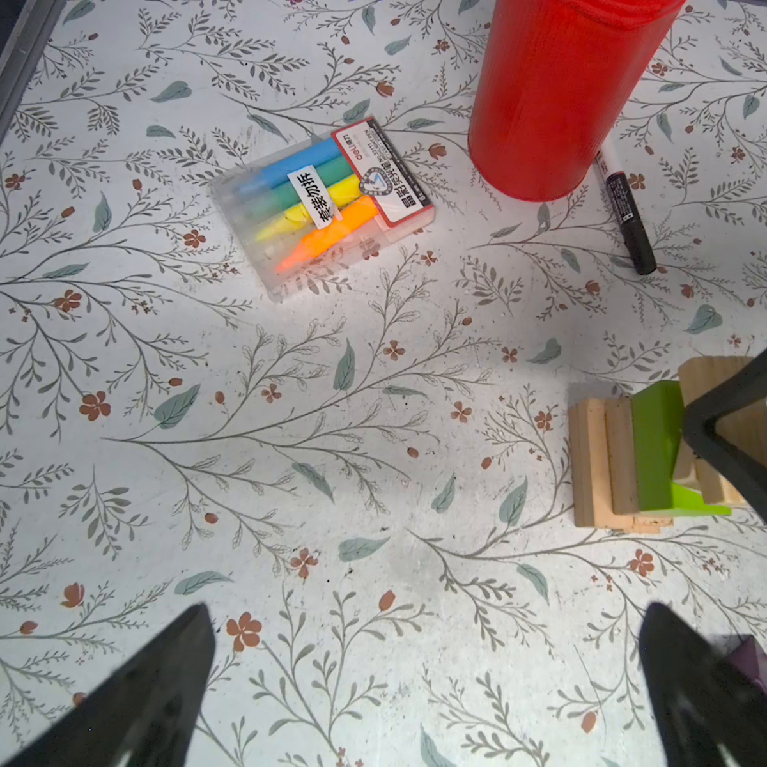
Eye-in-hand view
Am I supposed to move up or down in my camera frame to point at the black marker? Up.
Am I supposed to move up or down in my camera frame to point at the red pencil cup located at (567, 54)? Up.
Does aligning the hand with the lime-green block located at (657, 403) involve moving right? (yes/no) Yes.
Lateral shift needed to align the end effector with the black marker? Right 16.2 cm.
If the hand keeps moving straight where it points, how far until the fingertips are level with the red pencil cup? ~24.4 cm.
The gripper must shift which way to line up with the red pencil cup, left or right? Right.
